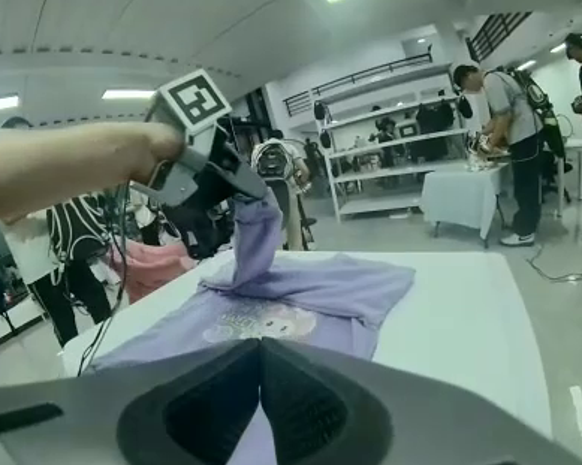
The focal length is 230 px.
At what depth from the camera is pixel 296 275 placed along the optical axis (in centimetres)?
48.5

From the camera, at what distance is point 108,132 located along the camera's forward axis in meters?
0.190

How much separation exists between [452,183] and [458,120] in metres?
1.244

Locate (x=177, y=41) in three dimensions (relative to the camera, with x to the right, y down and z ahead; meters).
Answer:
(-1.253, -2.255, 1.933)

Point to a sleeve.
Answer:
(253, 244)

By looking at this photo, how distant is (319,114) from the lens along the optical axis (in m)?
2.950

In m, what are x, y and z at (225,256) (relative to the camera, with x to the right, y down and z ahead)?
(-0.230, 0.085, 0.763)

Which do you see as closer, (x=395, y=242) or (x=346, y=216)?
(x=395, y=242)

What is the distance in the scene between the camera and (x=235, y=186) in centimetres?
29.1

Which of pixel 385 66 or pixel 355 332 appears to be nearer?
pixel 355 332

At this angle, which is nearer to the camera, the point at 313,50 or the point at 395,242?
the point at 395,242

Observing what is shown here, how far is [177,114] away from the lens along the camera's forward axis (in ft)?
0.692

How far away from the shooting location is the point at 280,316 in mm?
370

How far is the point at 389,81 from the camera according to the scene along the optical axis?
262.7 centimetres

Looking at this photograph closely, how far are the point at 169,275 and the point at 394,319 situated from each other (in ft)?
5.735

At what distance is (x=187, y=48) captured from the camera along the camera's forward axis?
7.081 feet

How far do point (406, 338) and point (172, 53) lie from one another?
11.239 ft

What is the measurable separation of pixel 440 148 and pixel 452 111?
94.3 cm
